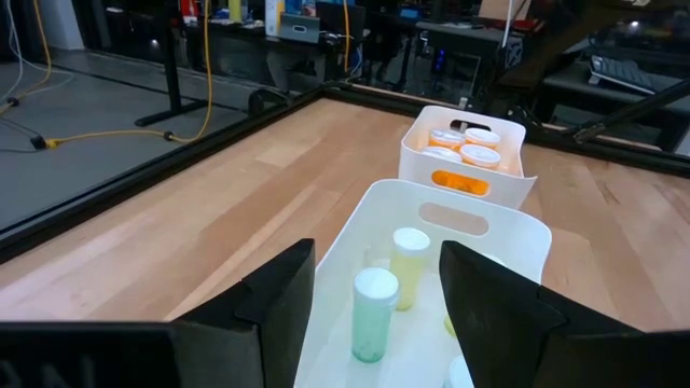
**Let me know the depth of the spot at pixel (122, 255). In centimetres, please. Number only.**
29.6

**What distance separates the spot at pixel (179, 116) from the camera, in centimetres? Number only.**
301.2

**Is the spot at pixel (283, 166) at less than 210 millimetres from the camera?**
Nope

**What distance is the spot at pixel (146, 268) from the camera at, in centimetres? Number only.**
28.6

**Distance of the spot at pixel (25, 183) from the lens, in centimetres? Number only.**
194.5

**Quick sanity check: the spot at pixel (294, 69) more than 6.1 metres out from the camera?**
Nope

